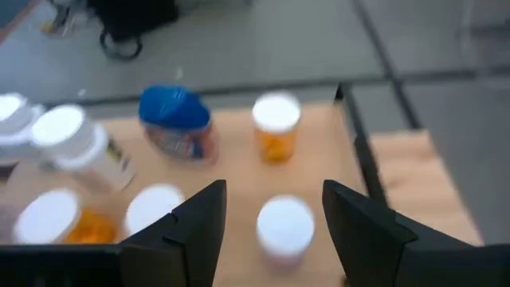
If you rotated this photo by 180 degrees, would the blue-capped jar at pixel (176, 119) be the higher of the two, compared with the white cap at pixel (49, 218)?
no
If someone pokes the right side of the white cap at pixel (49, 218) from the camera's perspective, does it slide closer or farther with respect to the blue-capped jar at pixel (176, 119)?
farther
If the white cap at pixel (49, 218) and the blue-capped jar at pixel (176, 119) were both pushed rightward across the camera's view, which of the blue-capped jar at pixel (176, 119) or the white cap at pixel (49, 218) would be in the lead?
the blue-capped jar
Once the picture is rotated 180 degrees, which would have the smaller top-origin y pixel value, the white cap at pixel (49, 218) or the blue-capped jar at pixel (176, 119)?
the white cap
